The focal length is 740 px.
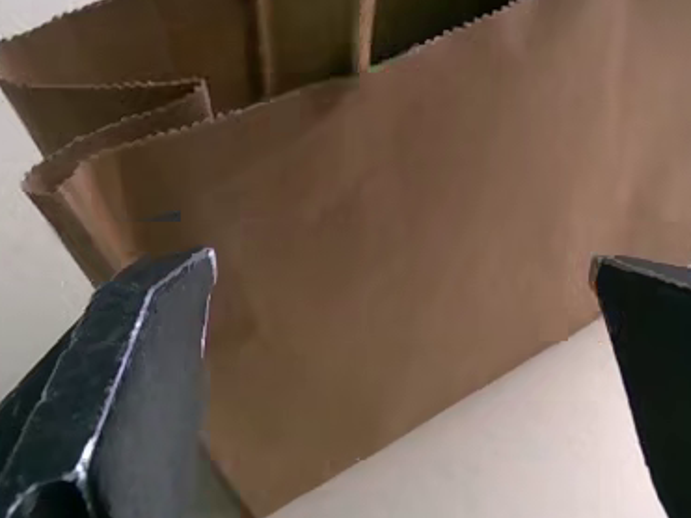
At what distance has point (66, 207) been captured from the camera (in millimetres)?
136

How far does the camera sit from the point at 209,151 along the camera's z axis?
14.4cm

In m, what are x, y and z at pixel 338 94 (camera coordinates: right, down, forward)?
(-0.001, -0.034, 0.149)

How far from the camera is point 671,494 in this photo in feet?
0.274

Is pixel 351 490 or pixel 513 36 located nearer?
pixel 513 36

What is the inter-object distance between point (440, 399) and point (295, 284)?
8.1 cm

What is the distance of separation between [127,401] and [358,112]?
0.325ft

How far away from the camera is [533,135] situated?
0.602 ft

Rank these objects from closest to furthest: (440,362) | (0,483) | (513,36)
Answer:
(0,483), (513,36), (440,362)

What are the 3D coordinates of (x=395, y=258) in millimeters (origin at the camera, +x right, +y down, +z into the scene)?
(13, 0, 186)

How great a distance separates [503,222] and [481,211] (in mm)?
11

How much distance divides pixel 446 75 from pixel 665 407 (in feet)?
0.313

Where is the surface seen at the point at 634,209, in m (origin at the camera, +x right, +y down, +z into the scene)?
(0.089, -0.015, 0.225)

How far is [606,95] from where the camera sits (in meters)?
0.188

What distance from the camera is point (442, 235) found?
19.0cm

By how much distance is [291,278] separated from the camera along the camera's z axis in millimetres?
174

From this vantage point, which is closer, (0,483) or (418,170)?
(0,483)

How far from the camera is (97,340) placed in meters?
0.071

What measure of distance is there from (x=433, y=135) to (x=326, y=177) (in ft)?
0.090

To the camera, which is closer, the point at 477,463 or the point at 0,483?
the point at 0,483

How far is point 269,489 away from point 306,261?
0.273 ft

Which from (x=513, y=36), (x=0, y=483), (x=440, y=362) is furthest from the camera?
(x=440, y=362)

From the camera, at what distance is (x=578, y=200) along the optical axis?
0.682 feet
